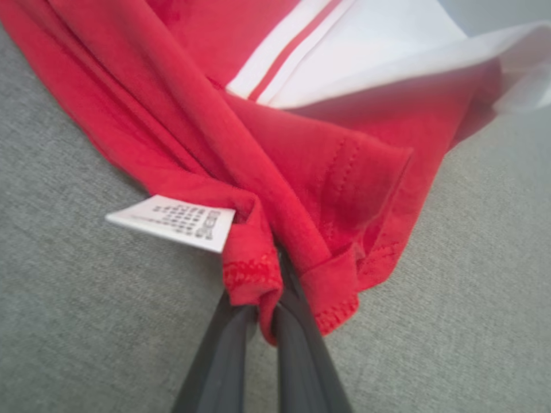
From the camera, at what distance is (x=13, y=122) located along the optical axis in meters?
0.104

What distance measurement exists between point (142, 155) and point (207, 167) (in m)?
0.027

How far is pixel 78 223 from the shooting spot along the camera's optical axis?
98 millimetres

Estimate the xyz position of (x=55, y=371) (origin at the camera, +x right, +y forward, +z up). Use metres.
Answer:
(-0.070, 0.080, -0.052)

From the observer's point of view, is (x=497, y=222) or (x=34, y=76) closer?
(x=34, y=76)

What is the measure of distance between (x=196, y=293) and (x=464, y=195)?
166 millimetres

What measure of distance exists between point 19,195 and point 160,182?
0.050m

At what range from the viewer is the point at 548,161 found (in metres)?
0.245

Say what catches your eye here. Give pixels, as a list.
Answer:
- hem (252, 274)
- label (173, 223)

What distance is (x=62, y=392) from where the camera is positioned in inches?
3.09

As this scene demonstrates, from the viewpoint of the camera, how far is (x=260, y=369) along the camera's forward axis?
9.6cm

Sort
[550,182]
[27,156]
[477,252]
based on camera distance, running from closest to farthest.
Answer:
[27,156] → [477,252] → [550,182]

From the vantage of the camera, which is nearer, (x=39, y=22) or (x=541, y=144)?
(x=39, y=22)

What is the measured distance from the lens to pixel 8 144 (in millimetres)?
100

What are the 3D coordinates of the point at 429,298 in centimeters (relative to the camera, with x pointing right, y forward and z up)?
(7.4, 13.7, -4.5)

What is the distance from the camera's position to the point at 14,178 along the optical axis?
0.097 metres

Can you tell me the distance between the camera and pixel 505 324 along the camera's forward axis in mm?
148

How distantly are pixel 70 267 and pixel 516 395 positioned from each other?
20.8 cm
